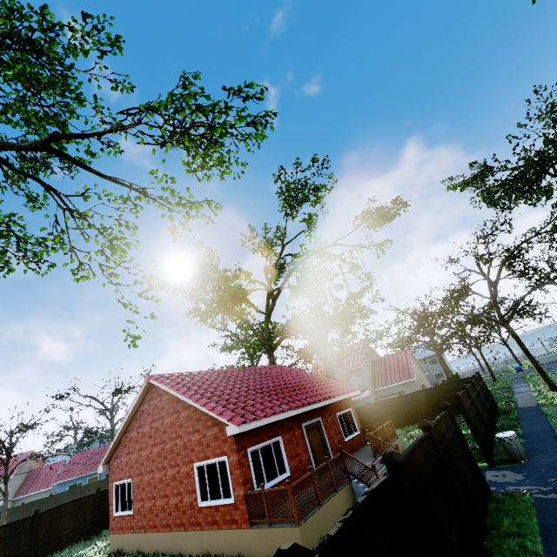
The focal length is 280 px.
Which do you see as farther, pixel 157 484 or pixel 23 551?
pixel 23 551

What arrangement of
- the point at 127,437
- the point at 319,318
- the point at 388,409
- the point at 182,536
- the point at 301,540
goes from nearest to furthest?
the point at 301,540, the point at 182,536, the point at 127,437, the point at 388,409, the point at 319,318

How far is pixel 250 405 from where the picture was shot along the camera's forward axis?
1162 centimetres

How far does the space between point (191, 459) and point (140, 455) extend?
4.01 meters

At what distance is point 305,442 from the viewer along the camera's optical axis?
41.2ft

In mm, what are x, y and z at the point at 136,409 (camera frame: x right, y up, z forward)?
(-7253, -6676, 14195)

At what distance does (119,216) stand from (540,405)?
2757cm

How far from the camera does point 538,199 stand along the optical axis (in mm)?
31031

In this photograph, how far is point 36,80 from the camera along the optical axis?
14.6 meters

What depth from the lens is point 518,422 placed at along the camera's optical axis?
15.1 meters

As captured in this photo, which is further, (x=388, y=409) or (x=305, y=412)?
(x=388, y=409)

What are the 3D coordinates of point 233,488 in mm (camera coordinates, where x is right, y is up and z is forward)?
(-1535, -7199, 9539)

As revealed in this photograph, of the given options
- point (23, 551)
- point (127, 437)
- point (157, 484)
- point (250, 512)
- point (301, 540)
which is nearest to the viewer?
point (301, 540)

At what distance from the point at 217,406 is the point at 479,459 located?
10780mm

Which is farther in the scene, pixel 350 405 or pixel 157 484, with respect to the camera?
pixel 350 405

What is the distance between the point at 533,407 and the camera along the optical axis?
1720 centimetres

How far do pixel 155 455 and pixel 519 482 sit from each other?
1370 centimetres

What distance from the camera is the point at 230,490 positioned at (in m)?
9.65

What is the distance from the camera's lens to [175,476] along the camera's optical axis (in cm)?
1150

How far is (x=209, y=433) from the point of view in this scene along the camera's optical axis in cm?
1075

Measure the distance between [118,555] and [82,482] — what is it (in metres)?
40.7

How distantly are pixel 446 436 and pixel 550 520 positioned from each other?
2400mm

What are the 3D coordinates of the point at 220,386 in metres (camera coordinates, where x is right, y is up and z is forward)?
(-2.78, -5.20, 13.38)
